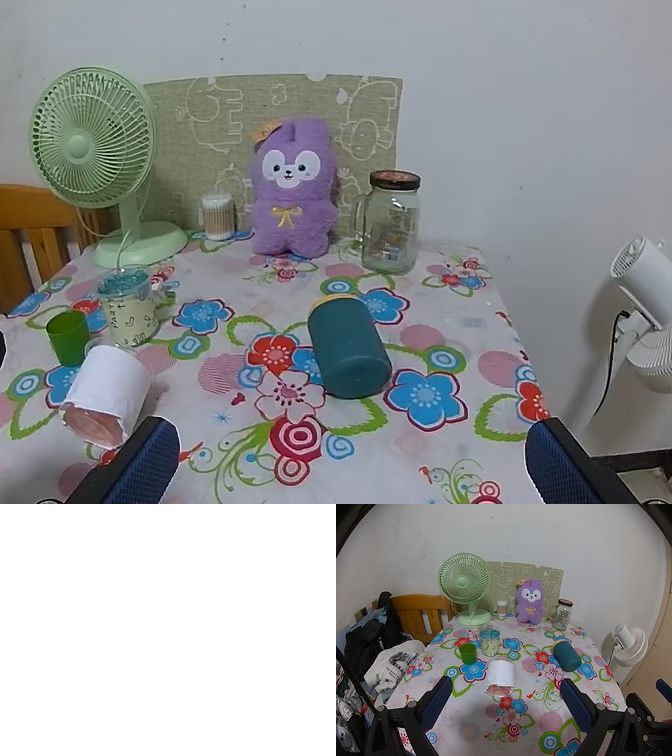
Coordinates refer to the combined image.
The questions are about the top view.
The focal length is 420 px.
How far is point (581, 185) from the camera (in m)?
0.677
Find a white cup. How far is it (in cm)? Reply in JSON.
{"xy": [106, 393], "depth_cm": 29.6}
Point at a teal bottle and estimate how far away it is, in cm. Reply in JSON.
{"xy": [347, 349], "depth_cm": 37.7}
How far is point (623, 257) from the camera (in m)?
0.624
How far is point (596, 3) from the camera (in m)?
0.502
